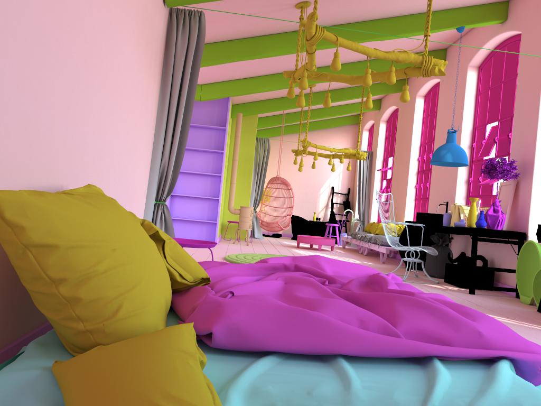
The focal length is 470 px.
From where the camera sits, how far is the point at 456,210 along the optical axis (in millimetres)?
6770

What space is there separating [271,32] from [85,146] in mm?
4435

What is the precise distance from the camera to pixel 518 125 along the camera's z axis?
20.5ft

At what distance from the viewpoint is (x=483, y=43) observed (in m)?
7.40

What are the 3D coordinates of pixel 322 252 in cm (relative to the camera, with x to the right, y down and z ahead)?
(110, 94, 993)

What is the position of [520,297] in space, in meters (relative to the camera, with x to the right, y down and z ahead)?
(2.91, 1.04, 5.45)

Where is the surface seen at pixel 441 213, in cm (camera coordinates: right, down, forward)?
(304, 9, 833)

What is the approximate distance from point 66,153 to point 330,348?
64.8 inches

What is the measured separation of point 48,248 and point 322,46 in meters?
5.79

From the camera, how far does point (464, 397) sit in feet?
5.21

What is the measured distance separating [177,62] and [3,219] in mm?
3597

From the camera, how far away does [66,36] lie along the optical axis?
2.27m

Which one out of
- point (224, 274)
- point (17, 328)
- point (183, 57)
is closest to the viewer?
point (17, 328)

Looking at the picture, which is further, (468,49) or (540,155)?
(468,49)

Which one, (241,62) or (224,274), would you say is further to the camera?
(241,62)

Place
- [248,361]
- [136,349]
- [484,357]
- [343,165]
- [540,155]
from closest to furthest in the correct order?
[136,349] < [248,361] < [484,357] < [540,155] < [343,165]

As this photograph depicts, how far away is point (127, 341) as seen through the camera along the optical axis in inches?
56.6

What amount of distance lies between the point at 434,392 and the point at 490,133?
6.82 m

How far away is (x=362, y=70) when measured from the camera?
867 cm

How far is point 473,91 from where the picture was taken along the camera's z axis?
788 cm

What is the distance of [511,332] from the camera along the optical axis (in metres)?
2.09

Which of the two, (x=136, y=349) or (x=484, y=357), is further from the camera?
(x=484, y=357)

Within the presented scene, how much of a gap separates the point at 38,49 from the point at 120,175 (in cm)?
159
